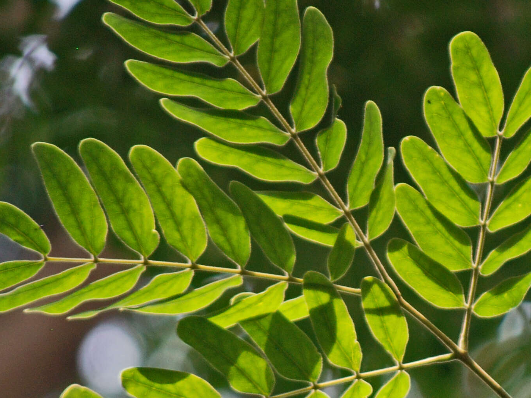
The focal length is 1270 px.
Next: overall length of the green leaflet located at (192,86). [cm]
2.6
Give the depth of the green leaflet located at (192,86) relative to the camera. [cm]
23.9
